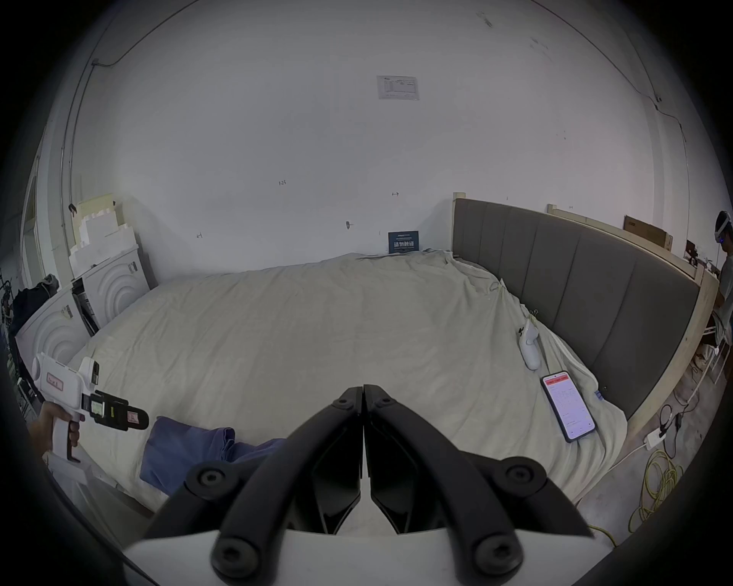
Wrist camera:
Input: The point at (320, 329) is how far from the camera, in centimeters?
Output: Its depth is about 58 centimeters.
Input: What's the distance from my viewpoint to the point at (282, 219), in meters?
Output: 1.11 meters from the camera.
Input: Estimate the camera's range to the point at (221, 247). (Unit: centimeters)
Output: About 114 centimeters from the camera.
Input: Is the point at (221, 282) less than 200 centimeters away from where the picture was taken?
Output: Yep
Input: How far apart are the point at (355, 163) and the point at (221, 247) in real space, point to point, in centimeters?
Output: About 94 centimeters, straight-line.
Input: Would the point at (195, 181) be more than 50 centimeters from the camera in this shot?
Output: Yep
